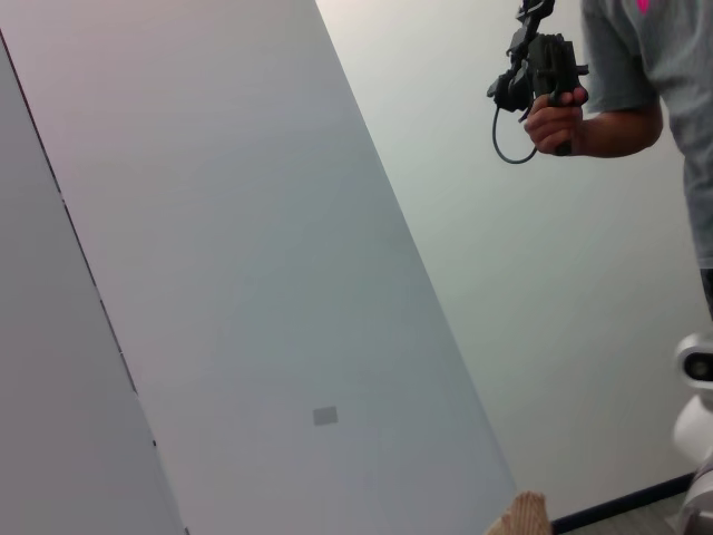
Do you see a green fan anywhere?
no
depth from camera for the hand controller
A rough figure will do.
approximately 97cm
